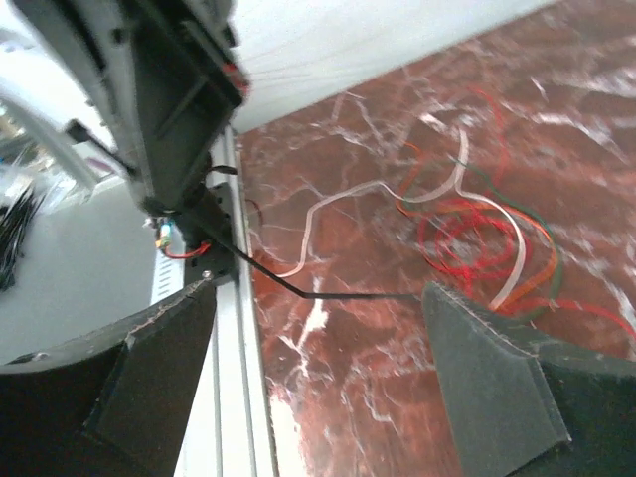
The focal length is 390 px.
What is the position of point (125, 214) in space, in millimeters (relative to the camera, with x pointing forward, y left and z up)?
(622, 313, 44)

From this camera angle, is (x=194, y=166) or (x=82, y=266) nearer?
(x=194, y=166)

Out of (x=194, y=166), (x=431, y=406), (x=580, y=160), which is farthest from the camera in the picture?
(x=580, y=160)

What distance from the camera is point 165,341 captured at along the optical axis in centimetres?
10.1

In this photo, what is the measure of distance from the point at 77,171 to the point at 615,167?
815 millimetres

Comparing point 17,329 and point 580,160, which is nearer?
point 580,160

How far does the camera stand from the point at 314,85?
2.406 ft

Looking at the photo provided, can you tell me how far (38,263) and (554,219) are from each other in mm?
707

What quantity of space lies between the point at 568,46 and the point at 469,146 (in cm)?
26.3

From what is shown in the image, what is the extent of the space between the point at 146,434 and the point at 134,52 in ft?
0.529

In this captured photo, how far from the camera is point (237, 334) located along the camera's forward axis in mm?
390

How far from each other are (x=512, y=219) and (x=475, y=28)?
0.474 meters

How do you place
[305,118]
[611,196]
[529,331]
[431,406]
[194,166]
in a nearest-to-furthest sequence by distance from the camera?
[529,331], [194,166], [431,406], [611,196], [305,118]

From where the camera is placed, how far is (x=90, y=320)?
0.471m

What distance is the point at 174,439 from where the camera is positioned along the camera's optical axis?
0.360ft

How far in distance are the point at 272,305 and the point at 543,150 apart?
1.148ft

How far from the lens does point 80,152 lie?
27.79 inches

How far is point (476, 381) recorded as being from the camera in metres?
0.101

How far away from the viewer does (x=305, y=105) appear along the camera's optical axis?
0.754 metres

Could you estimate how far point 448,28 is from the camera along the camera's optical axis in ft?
2.264

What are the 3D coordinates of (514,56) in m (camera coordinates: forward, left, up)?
(0.599, -0.301, 0.288)

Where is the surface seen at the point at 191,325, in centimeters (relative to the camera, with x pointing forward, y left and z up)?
(11.8, 3.9, -2.5)

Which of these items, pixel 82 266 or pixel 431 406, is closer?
pixel 431 406
